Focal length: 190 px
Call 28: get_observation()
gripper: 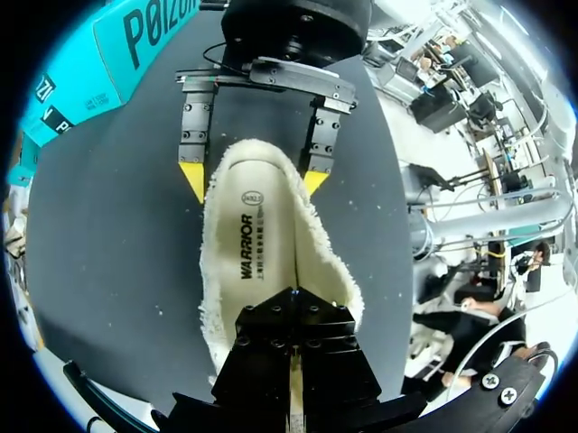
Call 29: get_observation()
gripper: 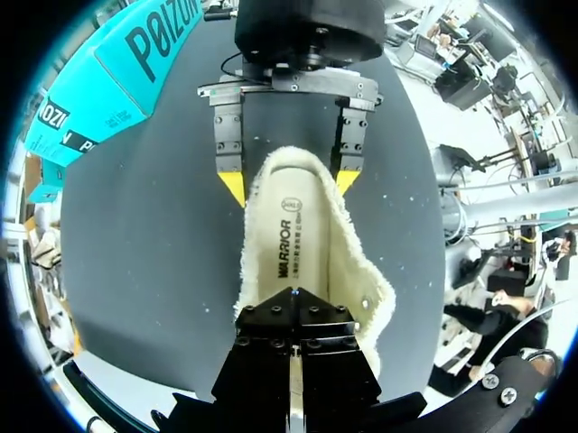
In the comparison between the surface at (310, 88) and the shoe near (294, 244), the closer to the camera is the surface at (310, 88).
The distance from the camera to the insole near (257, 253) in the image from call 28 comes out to 0.15 m.
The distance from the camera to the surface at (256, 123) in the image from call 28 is 0.19 m.
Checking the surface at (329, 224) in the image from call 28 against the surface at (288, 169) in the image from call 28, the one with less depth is the surface at (288, 169) in the image from call 28.
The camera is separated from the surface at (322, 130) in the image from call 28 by 0.13 m.
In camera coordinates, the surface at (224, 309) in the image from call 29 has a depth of 0.18 m.
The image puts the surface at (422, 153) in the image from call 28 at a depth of 1.56 m.
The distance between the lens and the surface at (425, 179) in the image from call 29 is 0.22 m.
